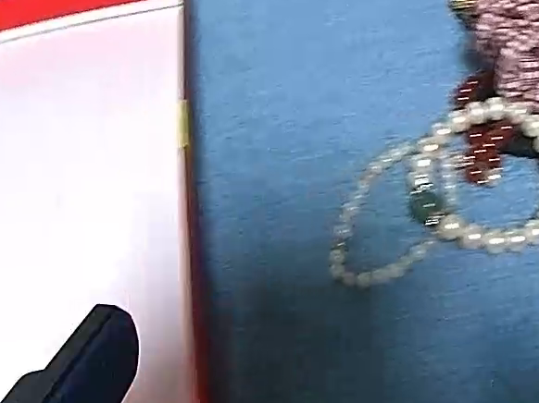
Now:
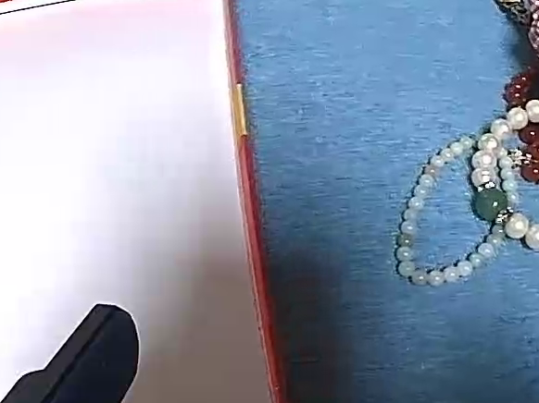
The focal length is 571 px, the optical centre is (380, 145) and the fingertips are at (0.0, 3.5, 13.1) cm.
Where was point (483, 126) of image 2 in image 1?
[425, 130]
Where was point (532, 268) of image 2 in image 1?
[467, 269]
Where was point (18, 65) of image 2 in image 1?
out of view
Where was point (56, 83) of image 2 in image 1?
[30, 109]
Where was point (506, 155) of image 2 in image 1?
[447, 158]
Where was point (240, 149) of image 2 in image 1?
[180, 162]
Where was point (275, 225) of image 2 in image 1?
[215, 234]
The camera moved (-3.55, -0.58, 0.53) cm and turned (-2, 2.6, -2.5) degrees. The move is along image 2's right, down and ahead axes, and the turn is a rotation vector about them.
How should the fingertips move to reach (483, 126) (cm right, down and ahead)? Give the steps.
In image 1: (425, 130)
Lens distortion: small
Without the rotation = (425, 130) rotated by (2, -2.6, 2.5) degrees = (400, 112)
Shift in x = 400 - 483 = -83 px
Pixels from centre = 400 - 380 = 20 px
Depth = (focal length × move right - pixels from centre × move ahead) / shift = (571 × (-3.55) - 20 × 0.53) / (-83) = (-2027.05 - 10.6) / (-83) = -2037.65 / (-83) = 24.6 cm
Right of the camera = (x - centre x) × depth / focal length = (483 - 380) × 24.6 / 571 = 4.4 cm
Down from the camera = (y - centre y) × depth / focal length = (126 - 145) × 24.6 / 571 = -0.8 cm
Offset = (right, down, depth) - fingertips = (4.4, -0.8, 24.6) - (0.0, 3.5, 13.1) = (4.4, -4.3, 11.5) cm
Is that point where the fingertips would close? no
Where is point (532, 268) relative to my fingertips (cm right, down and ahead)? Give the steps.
In image 1: (467, 269)
Lens distortion: small
Without the rotation = (467, 269) rotated by (2, -2.6, 2.5) degrees = (435, 251)
Shift in x = 435 - 532 = -97 px
Pixels from centre = 435 - 380 = 55 px
Depth = (focal length × move right - pixels from centre × move ahead) / shift = (571 × (-3.55) - 55 × 0.53) / (-97) = (-2027.05 - 29.15) / (-97) = -2056.2 / (-97) = 21.2 cm
Right of the camera ≈ 5.9 cm
Down from the camera ≈ 4.8 cm
Offset = (right, down, depth) - fingertips = (5.9, 4.8, 21.2) - (0.0, 3.5, 13.1) = (5.9, 1.3, 8.1) cm
Is that point where the fingertips would close? no
